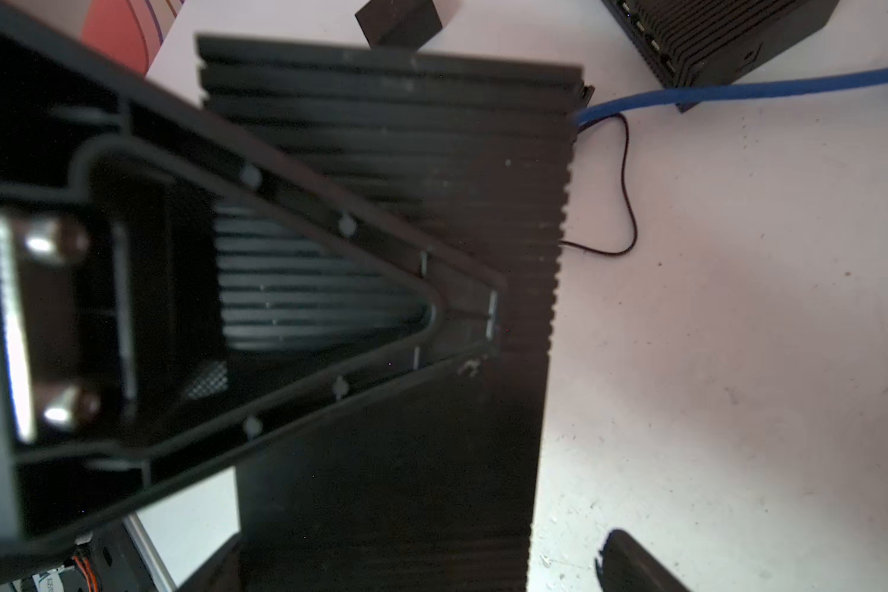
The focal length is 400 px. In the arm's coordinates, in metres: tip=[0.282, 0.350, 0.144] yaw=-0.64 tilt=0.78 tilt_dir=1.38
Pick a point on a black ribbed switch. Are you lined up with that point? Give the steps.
Black ribbed switch: at (400, 526)
Where the gripper would land if lowered straight down: (418, 553)
Error right in the picture ≈ 0.003 m
Error up in the picture ≈ 0.010 m
Picture right, in the arm's axes = (cos(yaw), sin(yaw)) = (cos(-0.64), sin(-0.64)) = (0.802, -0.597)
Picture up, in the arm's axes = (-sin(yaw), cos(yaw)) = (0.597, 0.802)
Move = error right · picture right + error up · picture up = 0.003 · (0.802, -0.597) + 0.010 · (0.597, 0.802) = (0.008, 0.006) m
New position = tip + move = (0.282, 0.350) + (0.008, 0.006) = (0.290, 0.356) m
Distance to move = √(0.008² + 0.006²) = 0.010 m
Lined up (within 0.02 m)? 0.010 < 0.02, so yes
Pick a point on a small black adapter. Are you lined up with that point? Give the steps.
Small black adapter: at (400, 12)
Where the gripper would land if lowered straight down: (418, 553)
Error right in the picture ≈ -0.053 m
Error up in the picture ≈ 0.274 m
Picture right, in the arm's axes = (cos(yaw), sin(yaw)) = (cos(-0.64), sin(-0.64)) = (0.802, -0.597)
Picture up, in the arm's axes = (-sin(yaw), cos(yaw)) = (0.597, 0.802)
Move = error right · picture right + error up · picture up = -0.053 · (0.802, -0.597) + 0.274 · (0.597, 0.802) = (0.121, 0.251) m
New position = tip + move = (0.282, 0.350) + (0.121, 0.251) = (0.403, 0.601) m
Distance to move = √(0.121² + 0.251²) = 0.279 m
Lined up (within 0.02 m)? 0.279 ≥ 0.02, so no
